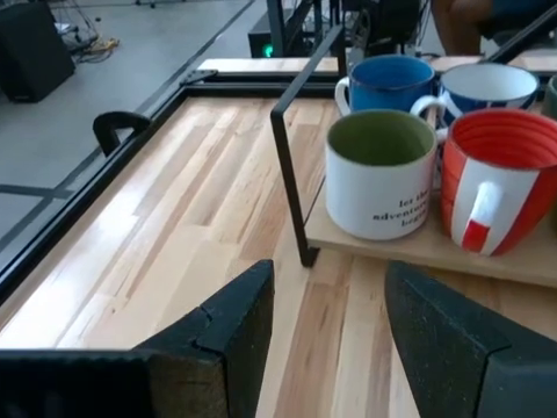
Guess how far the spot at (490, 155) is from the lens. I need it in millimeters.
308
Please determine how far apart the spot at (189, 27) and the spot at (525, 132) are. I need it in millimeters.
4494
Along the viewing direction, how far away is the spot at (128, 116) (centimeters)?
62.8
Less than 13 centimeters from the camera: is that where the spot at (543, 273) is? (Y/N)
N
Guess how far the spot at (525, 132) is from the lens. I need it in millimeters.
290
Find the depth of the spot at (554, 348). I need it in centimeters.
5.7
